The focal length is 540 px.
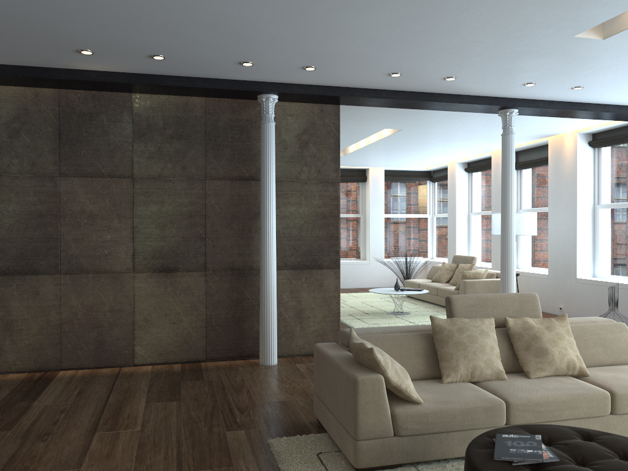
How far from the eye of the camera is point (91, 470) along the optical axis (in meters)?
3.28

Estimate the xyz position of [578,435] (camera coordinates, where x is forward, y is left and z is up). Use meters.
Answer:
(2.89, -1.41, -1.07)

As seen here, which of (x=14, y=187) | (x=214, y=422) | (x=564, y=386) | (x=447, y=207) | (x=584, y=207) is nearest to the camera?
(x=564, y=386)

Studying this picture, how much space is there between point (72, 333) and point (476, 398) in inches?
164

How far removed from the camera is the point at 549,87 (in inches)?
233

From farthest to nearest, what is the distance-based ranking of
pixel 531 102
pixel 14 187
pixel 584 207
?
pixel 584 207 > pixel 531 102 > pixel 14 187

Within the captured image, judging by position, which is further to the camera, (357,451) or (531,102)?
(531,102)

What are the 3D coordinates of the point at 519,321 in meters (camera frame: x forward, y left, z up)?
(4.12, -1.56, -0.65)

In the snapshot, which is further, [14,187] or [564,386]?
[14,187]

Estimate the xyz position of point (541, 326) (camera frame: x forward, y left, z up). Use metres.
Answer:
(4.09, -1.71, -0.68)

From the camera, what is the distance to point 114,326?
573 centimetres

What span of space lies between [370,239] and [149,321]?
8448mm

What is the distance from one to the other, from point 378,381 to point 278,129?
3673mm

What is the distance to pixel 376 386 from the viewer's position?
10.5 feet

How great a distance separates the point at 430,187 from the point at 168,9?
445 inches

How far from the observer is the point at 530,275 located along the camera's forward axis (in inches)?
389

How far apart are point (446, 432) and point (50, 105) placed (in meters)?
4.87

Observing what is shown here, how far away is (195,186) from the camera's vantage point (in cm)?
592

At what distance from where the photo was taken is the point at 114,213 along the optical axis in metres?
5.72

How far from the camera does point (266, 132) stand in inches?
229

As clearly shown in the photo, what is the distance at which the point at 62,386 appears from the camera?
5044 millimetres

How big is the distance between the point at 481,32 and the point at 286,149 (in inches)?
101

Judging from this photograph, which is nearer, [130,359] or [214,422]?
[214,422]
